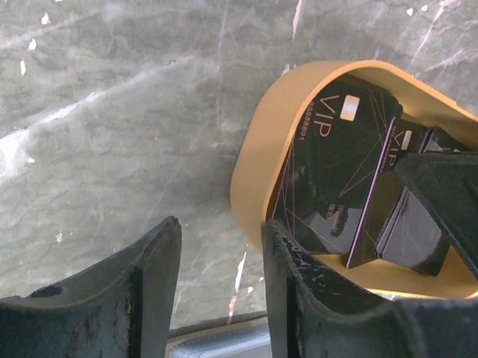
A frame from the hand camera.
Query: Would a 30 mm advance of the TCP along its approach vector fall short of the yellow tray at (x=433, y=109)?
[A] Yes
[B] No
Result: A
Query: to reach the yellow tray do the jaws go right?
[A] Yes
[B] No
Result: A
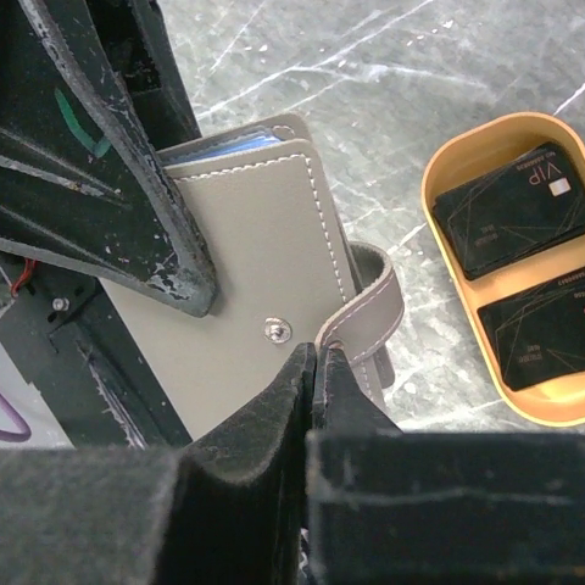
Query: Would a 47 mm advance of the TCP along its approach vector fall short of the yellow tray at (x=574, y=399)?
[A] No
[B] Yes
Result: B
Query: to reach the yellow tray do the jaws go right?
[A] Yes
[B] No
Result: A
